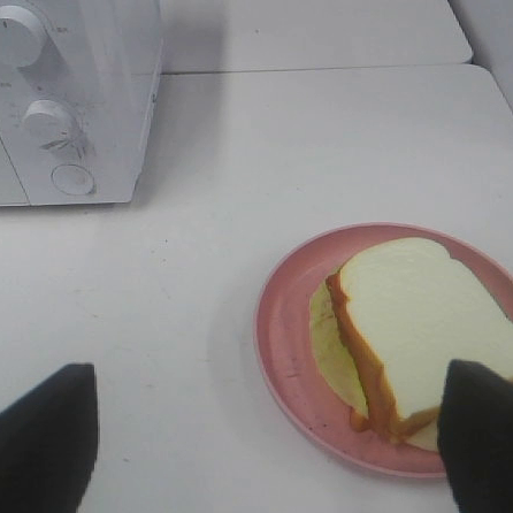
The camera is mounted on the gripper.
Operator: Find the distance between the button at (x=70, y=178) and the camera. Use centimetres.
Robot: The camera is 50.5 centimetres from the button at (x=70, y=178).
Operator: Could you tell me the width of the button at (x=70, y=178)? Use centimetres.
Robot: I'd put it at 3.6 centimetres.
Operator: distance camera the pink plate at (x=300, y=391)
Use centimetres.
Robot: I'd say 41.0 centimetres.
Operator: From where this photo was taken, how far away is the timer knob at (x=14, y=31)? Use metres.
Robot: Around 0.388 metres.
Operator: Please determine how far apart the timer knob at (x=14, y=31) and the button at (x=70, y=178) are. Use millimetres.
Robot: That's roughly 143 millimetres.
